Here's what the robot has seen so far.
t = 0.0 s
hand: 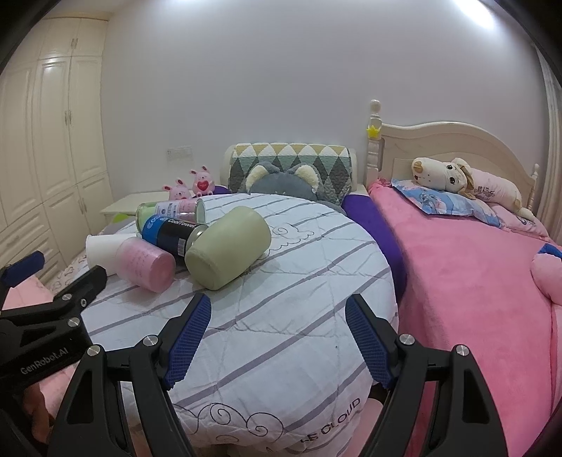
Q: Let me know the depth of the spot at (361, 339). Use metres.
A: 0.090
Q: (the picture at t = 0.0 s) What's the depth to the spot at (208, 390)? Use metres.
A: 0.142
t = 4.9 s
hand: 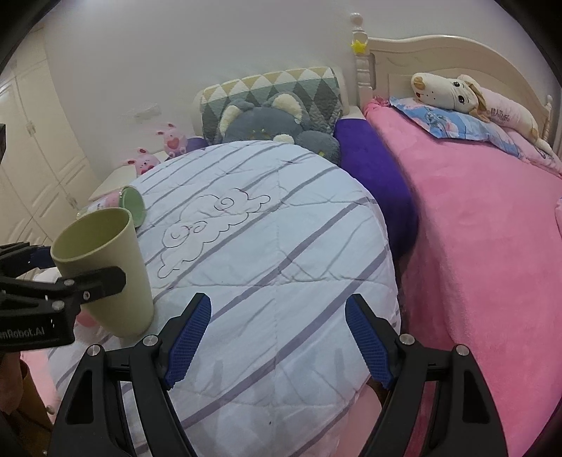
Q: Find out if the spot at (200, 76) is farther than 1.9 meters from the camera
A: No.
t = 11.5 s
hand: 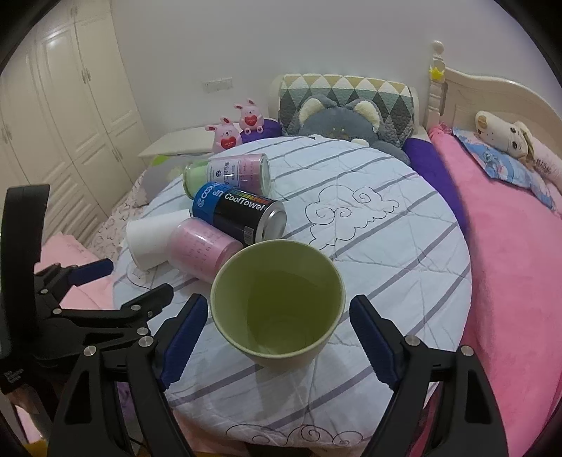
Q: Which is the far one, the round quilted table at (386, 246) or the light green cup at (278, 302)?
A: round quilted table
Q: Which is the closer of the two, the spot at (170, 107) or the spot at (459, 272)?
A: spot at (459, 272)
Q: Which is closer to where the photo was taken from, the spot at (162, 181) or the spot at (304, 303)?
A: spot at (304, 303)
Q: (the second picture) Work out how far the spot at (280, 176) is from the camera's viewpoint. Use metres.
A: 0.281
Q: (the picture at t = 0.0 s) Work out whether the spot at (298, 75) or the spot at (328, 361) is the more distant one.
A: spot at (298, 75)
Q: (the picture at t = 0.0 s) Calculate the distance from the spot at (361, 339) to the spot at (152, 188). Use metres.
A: 1.844
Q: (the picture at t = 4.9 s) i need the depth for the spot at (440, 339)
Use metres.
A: 0.299
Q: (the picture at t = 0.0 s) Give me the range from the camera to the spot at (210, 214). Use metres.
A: 0.460
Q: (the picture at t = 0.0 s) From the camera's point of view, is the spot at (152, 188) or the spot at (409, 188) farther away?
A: spot at (152, 188)
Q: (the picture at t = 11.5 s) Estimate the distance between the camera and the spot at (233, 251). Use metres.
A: 0.216
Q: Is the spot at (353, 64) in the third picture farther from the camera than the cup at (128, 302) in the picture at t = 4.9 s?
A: Yes.
